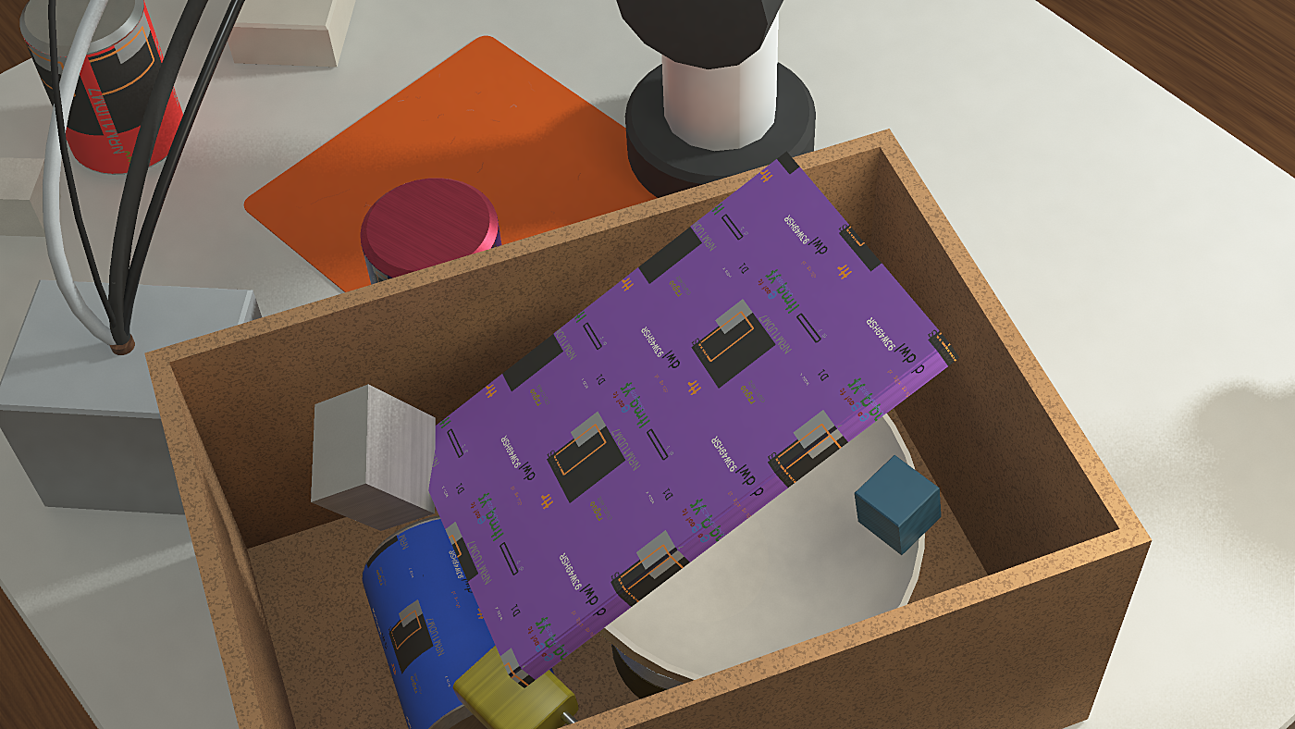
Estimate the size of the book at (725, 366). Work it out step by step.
Physical size ≈ 22.4 cm
Opposite edges: (463, 568), (873, 253)
Size in pixels = sqrt((873 - 463)^2 + (568 - 253)^2) = 517 px
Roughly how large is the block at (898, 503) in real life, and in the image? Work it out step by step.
Physical size ≈ 3.7 cm
Opposite edges: (871, 531), (925, 477)
Size in pixels = sqrt((925 - 871)^2 + (531 - 477)^2) = 76 px
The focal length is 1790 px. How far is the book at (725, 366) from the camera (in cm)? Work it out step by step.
Depth = focal length * physical size / size in pixels = 1790 * 22.4 / 517 = 77.6 cm
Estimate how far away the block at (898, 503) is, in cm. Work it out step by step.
Depth = focal length * physical size / size in pixels = 1790 * 3.7 / 76 = 87.1 cm
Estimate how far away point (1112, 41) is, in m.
2.284
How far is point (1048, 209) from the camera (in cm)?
109.3
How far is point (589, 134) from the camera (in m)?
1.143
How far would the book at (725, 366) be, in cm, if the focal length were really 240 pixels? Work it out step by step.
Depth = focal length * physical size / size in pixels = 240 * 22.4 / 517 = 10.4 cm
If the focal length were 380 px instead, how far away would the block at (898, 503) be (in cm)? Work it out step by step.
Depth = focal length * physical size / size in pixels = 380 * 3.7 / 76 = 18.5 cm
